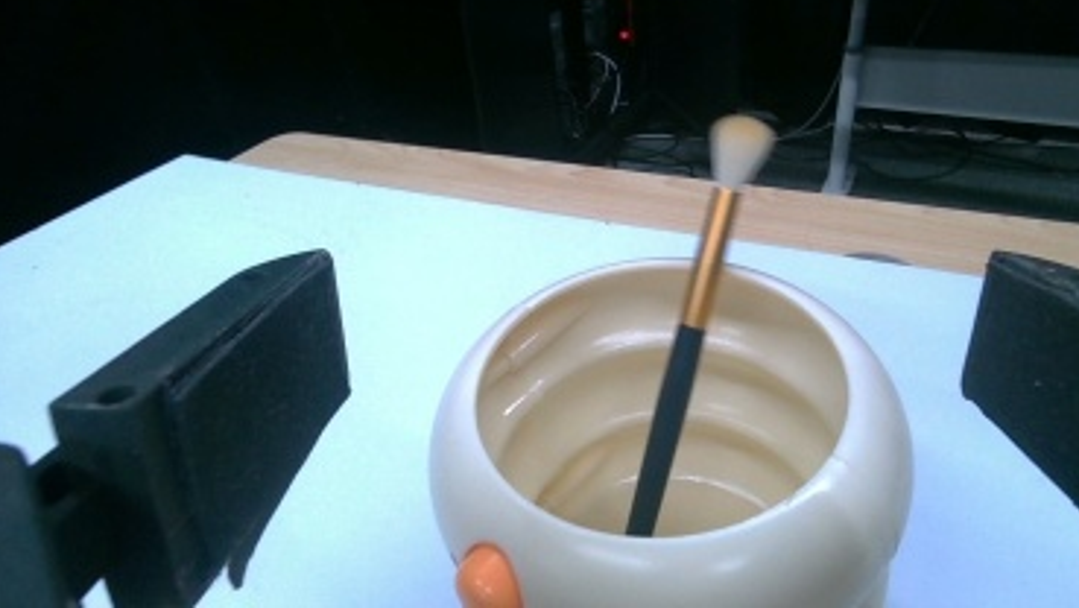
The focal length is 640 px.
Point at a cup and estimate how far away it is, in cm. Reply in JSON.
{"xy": [802, 507], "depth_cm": 10.7}
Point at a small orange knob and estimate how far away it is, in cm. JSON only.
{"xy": [481, 571], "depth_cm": 10.8}
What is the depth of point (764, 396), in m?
0.168
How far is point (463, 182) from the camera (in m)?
0.477
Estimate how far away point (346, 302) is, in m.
0.340
